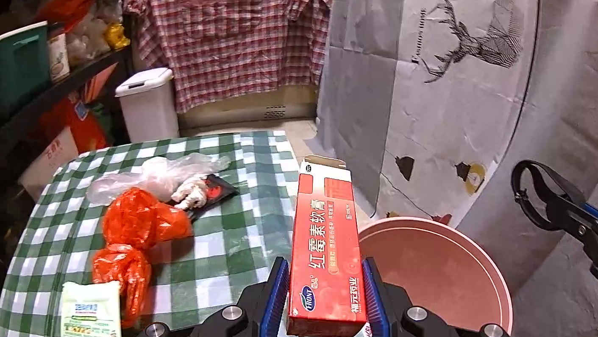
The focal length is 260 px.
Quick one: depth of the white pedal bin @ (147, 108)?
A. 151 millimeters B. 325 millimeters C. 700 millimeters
C. 700 millimeters
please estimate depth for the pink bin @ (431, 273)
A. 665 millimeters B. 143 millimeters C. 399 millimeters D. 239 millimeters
C. 399 millimeters
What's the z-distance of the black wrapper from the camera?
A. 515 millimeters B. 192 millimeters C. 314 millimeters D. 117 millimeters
C. 314 millimeters
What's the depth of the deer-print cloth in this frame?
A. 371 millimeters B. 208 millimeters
A. 371 millimeters
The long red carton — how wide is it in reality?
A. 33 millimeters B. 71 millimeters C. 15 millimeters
A. 33 millimeters
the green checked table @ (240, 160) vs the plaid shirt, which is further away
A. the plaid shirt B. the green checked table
A. the plaid shirt
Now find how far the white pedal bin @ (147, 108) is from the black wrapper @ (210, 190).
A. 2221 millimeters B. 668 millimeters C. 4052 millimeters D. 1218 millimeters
B. 668 millimeters
